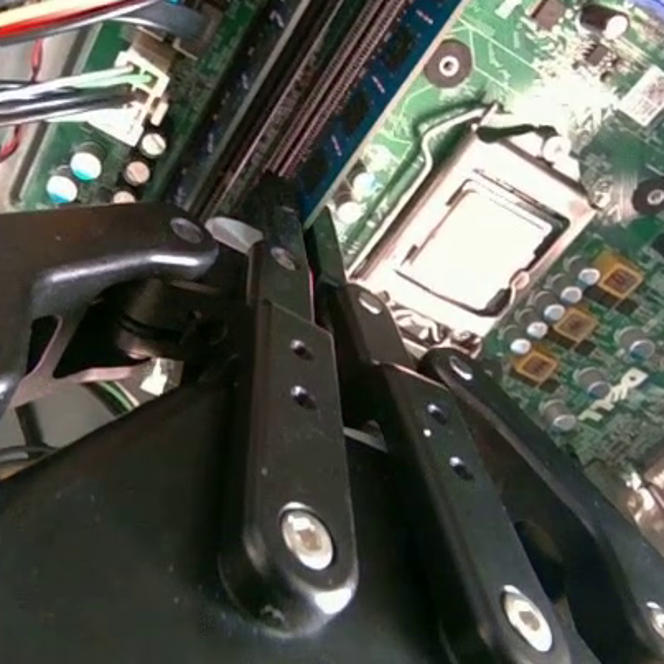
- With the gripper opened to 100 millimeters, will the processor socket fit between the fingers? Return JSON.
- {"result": true}
